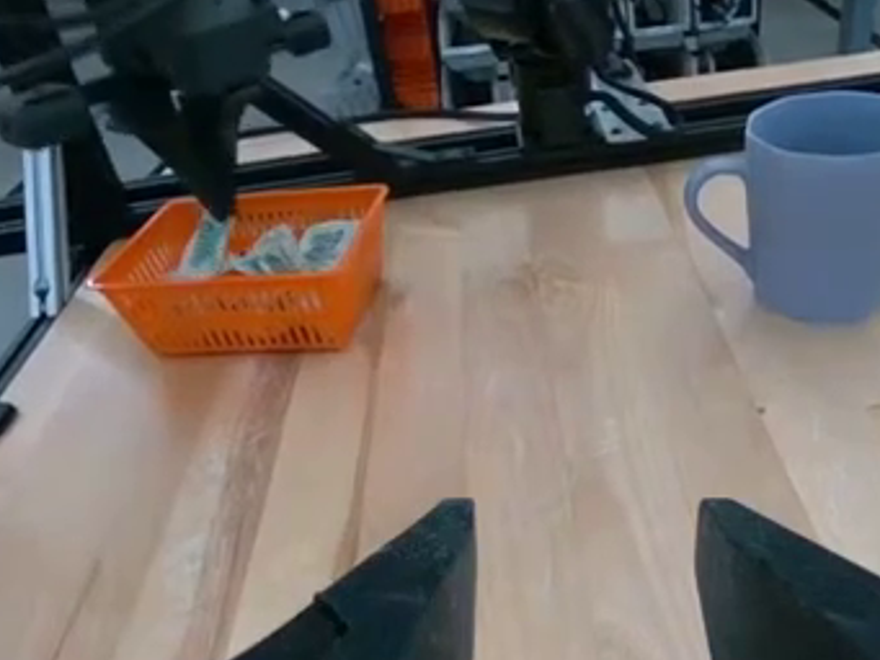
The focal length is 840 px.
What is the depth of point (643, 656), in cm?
29.8
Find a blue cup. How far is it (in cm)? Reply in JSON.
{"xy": [834, 161], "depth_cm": 37.7}
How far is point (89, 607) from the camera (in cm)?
35.0
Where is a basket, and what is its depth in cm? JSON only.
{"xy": [236, 310], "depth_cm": 46.7}
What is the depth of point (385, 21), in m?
2.448
